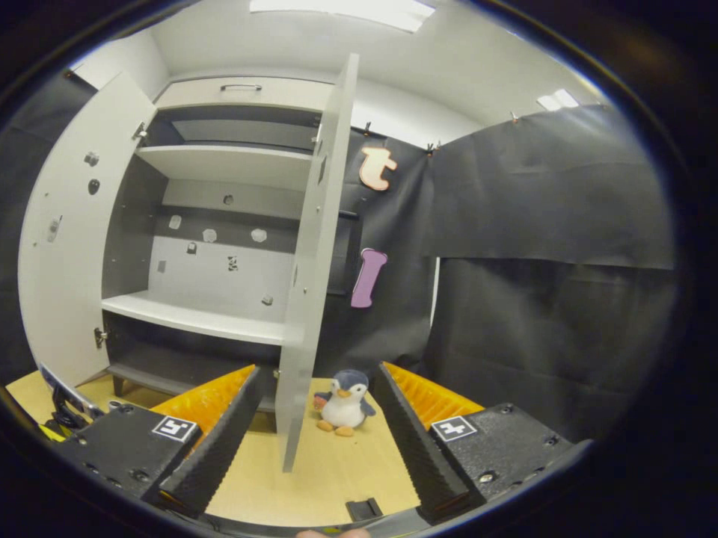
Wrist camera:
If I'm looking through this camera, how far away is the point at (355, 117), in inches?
44.5

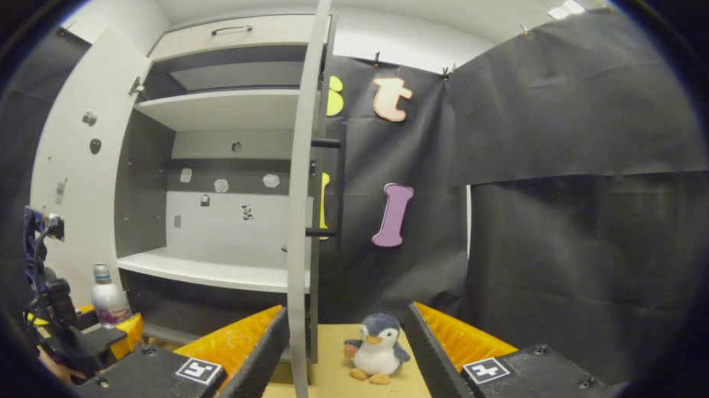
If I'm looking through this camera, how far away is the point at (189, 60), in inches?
17.4

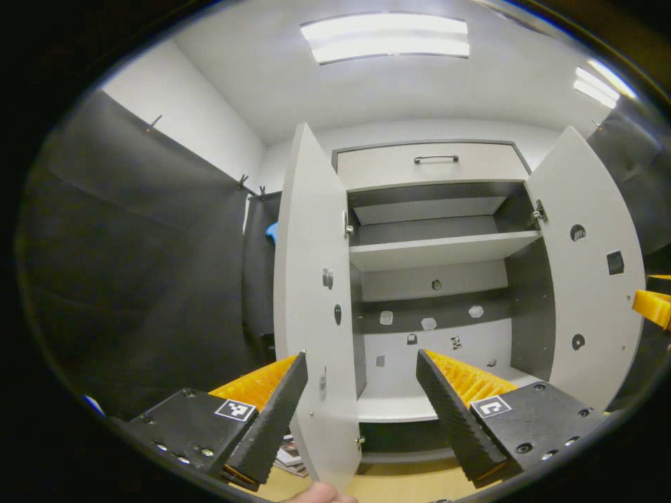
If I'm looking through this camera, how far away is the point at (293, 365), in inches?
4.9

